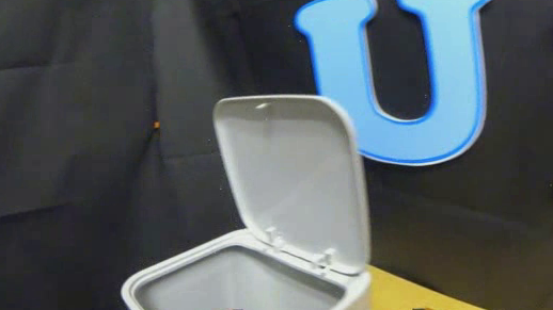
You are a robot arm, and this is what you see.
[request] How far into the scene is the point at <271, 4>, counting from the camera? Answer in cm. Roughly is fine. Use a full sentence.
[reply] Seen from the camera, the point at <271, 4> lies at a depth of 60 centimeters.
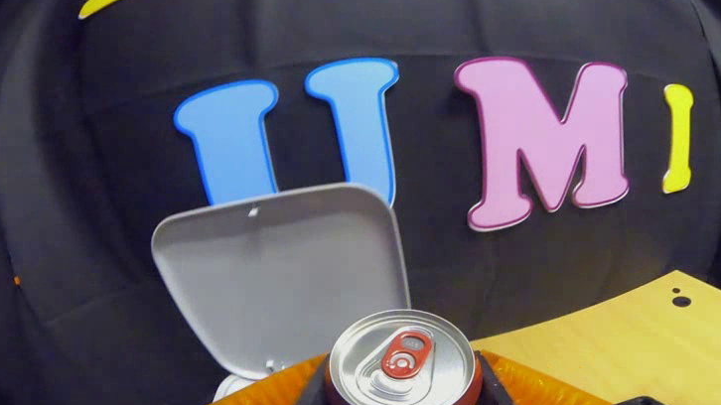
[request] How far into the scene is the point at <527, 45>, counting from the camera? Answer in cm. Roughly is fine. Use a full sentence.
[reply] Seen from the camera, the point at <527, 45> lies at a depth of 40 centimeters.
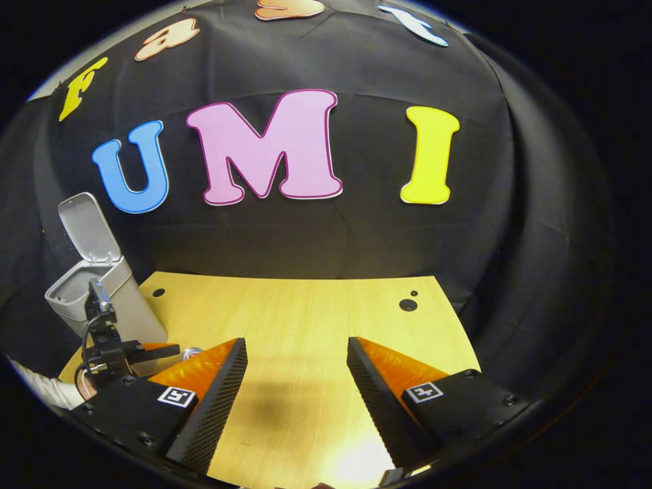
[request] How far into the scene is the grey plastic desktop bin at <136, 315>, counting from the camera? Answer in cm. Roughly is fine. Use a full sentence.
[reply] Seen from the camera, the grey plastic desktop bin at <136, 315> lies at a depth of 32 centimeters.
